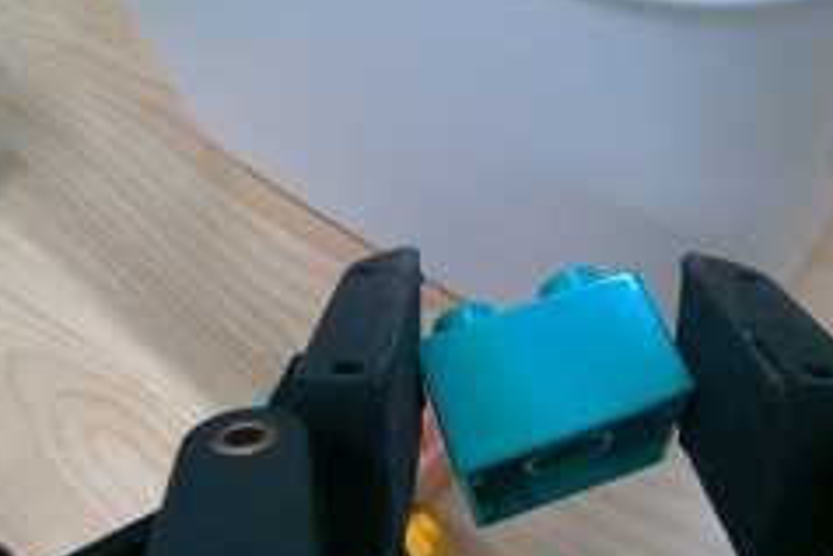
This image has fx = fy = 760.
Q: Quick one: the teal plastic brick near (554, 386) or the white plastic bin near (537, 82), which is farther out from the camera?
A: the white plastic bin
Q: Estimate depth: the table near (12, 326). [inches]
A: around 11 inches
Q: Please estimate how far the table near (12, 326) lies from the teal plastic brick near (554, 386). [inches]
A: around 10 inches
